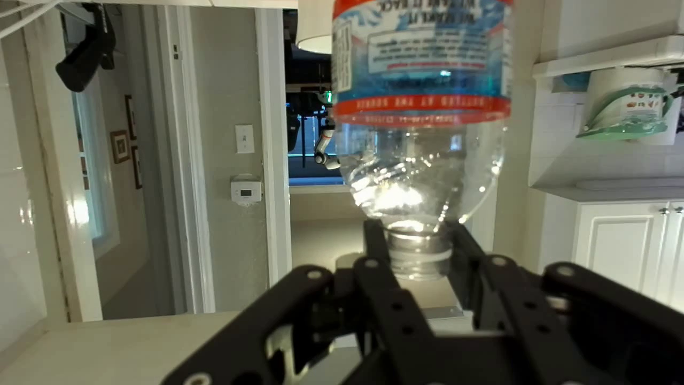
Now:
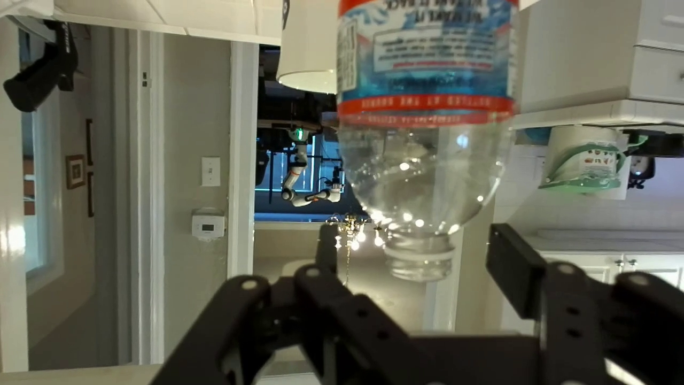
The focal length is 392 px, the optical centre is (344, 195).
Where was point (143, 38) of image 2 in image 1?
[170, 12]
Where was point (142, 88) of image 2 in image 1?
[174, 61]
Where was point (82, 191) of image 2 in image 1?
[128, 164]
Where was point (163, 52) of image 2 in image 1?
[191, 23]
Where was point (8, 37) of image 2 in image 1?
[52, 22]
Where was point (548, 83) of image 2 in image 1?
[587, 23]
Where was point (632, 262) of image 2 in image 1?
[679, 209]
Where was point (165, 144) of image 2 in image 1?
[200, 114]
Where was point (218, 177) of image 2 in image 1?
[252, 144]
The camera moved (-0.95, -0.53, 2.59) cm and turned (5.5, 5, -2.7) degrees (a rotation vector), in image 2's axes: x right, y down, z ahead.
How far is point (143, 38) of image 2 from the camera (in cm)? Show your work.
Same point in image 1: (170, 12)
Lens distortion: small
With the camera's turn undone = (170, 12) rotated by (-5.5, -5, 2.7) degrees = (144, 41)
Parallax in y = 41 - 38 = 3 px, too small to triangulate
Estimated depth: about 124.3 cm
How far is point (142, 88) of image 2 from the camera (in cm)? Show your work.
Same point in image 1: (174, 61)
Lens distortion: small
With the camera's turn undone = (174, 61) rotated by (-5.5, -5, 2.7) degrees = (143, 89)
Parallax in x = 143 - 142 = 1 px, too small to triangulate
Estimated depth: about 126.2 cm
